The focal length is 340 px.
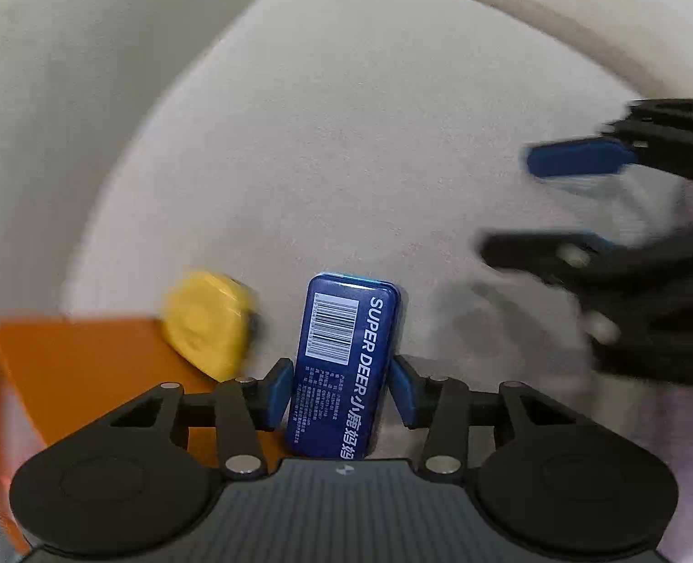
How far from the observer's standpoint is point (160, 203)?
252 millimetres

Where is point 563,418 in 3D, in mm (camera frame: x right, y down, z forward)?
(56, 35, 70)

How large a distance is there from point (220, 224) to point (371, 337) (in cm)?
14.9

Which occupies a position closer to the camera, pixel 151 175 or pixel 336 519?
pixel 336 519

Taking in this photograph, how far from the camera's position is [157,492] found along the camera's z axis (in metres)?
0.045

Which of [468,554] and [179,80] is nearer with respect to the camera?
[468,554]

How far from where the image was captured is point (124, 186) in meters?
0.271

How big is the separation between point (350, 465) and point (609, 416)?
0.147 meters

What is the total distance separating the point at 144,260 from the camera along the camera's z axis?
0.251 m

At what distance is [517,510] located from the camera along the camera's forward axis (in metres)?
0.042

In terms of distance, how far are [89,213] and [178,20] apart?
9.82 inches

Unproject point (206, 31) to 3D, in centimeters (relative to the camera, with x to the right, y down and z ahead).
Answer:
(-15.1, -27.1, 27.1)

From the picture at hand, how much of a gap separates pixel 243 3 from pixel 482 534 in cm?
43.4

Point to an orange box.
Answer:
[93, 367]

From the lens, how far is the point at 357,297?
5.64 inches

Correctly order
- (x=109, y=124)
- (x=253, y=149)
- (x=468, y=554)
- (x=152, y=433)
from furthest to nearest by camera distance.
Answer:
(x=109, y=124) → (x=253, y=149) → (x=152, y=433) → (x=468, y=554)

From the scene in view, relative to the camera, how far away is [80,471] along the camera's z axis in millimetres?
44

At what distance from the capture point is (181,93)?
0.265m
